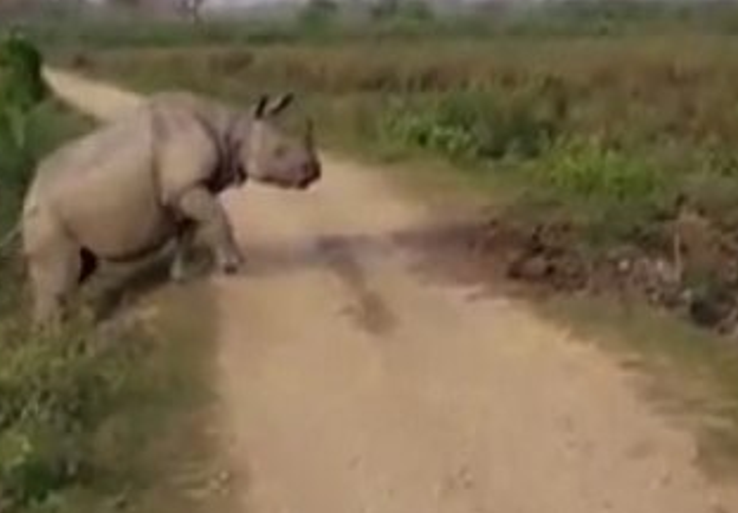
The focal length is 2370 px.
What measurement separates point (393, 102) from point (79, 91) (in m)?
11.8

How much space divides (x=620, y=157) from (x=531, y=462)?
9.78 metres

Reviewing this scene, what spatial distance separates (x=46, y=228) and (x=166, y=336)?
2131 millimetres

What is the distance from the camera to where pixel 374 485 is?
969 cm

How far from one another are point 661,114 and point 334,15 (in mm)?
43077

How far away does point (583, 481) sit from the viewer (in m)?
9.75

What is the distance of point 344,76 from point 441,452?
30881 millimetres

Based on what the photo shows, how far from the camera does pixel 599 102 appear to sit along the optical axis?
2956 centimetres

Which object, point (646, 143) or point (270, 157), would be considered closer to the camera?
point (270, 157)

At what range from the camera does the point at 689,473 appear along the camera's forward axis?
32.5ft

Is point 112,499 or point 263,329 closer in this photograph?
point 112,499

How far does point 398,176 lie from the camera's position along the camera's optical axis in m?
21.9

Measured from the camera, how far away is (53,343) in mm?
12708

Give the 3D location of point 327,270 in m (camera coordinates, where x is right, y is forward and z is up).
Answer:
(-0.26, 15.21, -0.09)

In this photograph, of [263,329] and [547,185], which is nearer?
[263,329]

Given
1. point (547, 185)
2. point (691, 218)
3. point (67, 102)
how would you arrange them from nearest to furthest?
1. point (691, 218)
2. point (547, 185)
3. point (67, 102)

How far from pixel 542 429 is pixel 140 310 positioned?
402cm

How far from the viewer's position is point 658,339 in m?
12.6

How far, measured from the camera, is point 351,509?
9.34 m

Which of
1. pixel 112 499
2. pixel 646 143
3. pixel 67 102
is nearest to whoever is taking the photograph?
pixel 112 499

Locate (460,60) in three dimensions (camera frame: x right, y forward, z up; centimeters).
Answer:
(163, 4258, 352)

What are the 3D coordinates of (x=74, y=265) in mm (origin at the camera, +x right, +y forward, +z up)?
(-1863, 14983, -62)

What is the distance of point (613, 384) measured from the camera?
1161 cm
